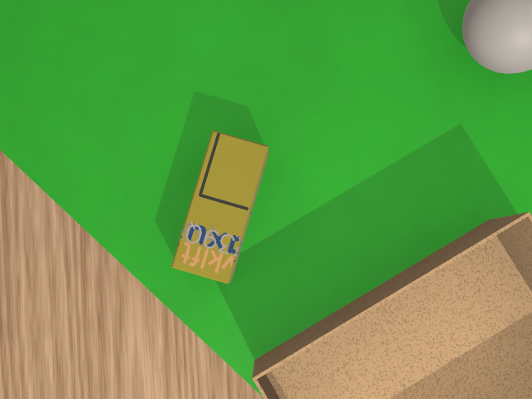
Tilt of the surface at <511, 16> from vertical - 66°
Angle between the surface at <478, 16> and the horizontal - 63°
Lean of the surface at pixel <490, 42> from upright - 27°
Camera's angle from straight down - 6°
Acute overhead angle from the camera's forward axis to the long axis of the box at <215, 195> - 17°
